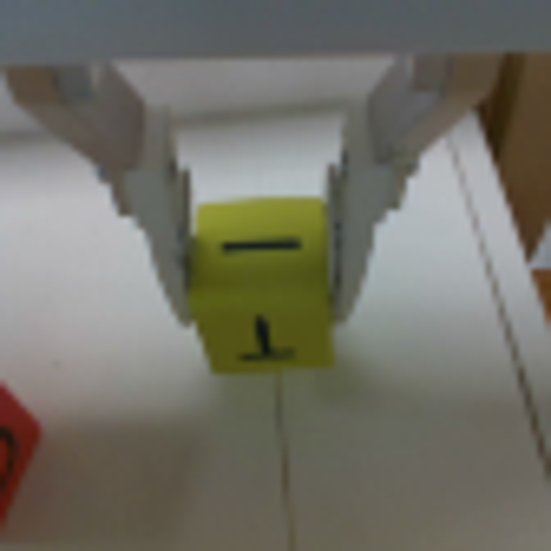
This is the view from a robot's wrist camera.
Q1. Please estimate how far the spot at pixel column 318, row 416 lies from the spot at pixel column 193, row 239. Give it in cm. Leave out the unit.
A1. 6.6

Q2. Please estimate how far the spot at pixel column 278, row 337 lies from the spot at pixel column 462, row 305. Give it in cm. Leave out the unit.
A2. 6.1

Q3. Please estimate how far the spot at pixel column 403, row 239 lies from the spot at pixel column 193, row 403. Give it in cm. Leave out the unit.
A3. 9.2

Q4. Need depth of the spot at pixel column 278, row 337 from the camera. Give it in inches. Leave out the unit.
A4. 8.7

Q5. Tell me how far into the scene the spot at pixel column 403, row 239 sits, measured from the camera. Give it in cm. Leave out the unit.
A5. 24.2

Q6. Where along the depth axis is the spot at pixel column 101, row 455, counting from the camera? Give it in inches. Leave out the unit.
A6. 8.1

